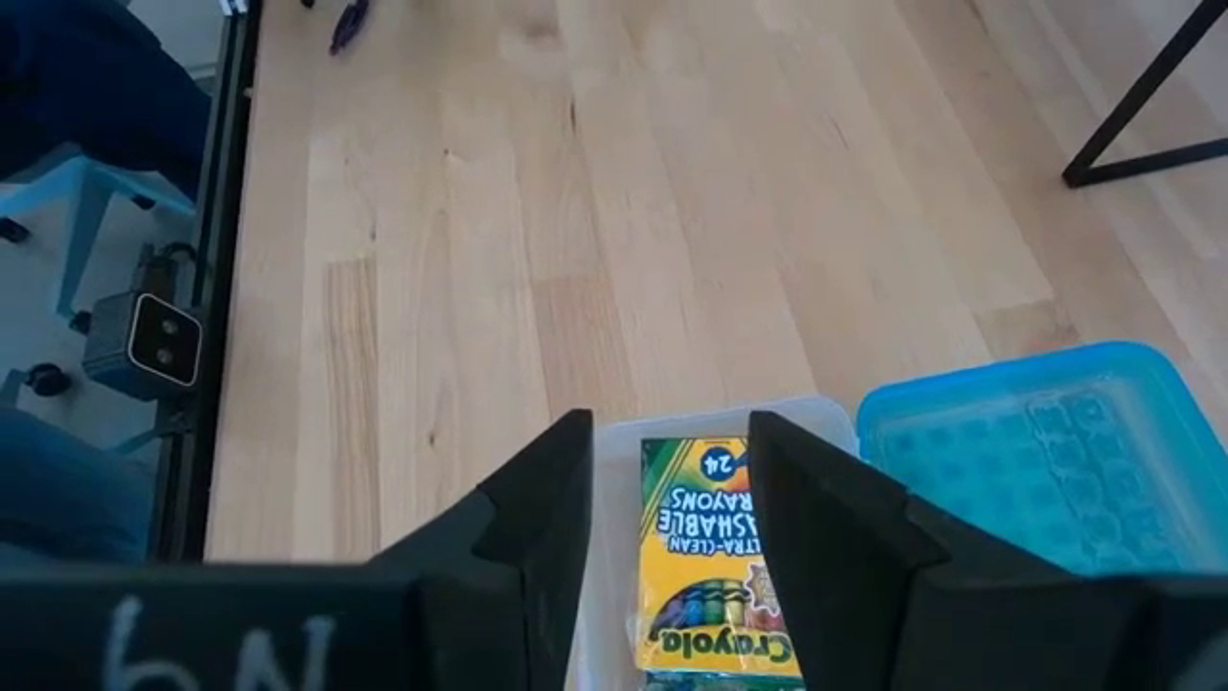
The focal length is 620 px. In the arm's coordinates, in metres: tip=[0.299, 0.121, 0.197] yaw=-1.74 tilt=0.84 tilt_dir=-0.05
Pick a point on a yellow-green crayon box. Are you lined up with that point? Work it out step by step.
Yellow-green crayon box: at (714, 557)
Where the gripper would land if lowered straight down: (686, 575)
Gap right in the image: about 0.012 m
Gap up in the image: about 0.007 m
Image right, in the arm's axes = (cos(yaw), sin(yaw)) = (cos(-1.74), sin(-1.74)) = (-0.168, -0.986)
Image up, in the arm's axes = (-sin(yaw), cos(yaw)) = (0.986, -0.168)
Move = gap right * image right + gap up * image up = 0.012 * (-0.168, -0.986) + 0.007 * (0.986, -0.168) = (0.005, -0.013) m
Goal = tip + move = (0.299, 0.121) + (0.005, -0.013) = (0.304, 0.108) m
Distance to move = sqrt(0.005^2 + (-0.013)^2) = 0.014 m
Lined up (within 0.02 m)? 0.014 < 0.02, so yes
